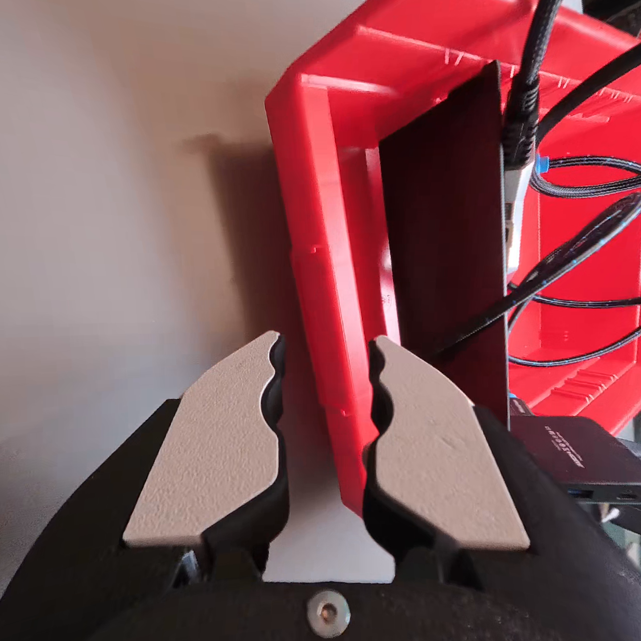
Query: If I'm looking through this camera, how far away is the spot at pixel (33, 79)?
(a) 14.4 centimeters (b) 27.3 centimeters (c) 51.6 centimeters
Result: (a) 14.4 centimeters
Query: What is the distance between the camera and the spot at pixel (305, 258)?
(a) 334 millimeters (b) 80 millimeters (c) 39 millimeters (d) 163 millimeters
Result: (d) 163 millimeters
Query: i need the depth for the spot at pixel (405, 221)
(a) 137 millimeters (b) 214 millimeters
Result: (b) 214 millimeters
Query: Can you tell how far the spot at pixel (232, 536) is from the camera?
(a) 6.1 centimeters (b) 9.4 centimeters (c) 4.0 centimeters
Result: (a) 6.1 centimeters
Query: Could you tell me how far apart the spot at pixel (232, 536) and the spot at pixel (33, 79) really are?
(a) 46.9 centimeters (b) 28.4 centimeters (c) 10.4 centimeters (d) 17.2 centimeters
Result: (d) 17.2 centimeters
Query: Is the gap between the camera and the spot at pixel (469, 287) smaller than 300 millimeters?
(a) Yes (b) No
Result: (a) Yes
